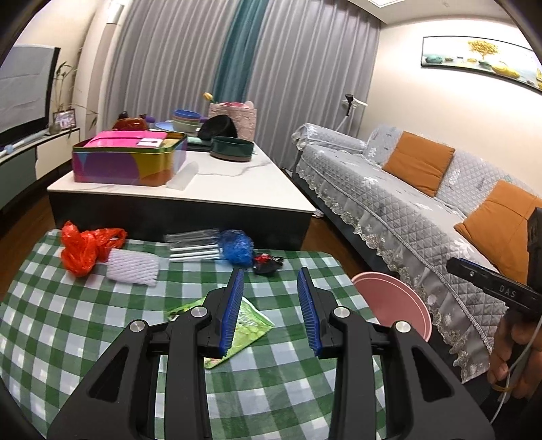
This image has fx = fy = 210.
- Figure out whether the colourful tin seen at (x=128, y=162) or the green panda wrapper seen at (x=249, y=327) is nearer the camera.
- the green panda wrapper
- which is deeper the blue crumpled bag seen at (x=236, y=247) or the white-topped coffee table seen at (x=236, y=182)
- the white-topped coffee table
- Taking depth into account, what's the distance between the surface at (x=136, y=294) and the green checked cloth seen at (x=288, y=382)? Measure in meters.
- about 0.244 metres
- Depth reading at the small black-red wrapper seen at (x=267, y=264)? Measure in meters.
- about 0.359 metres
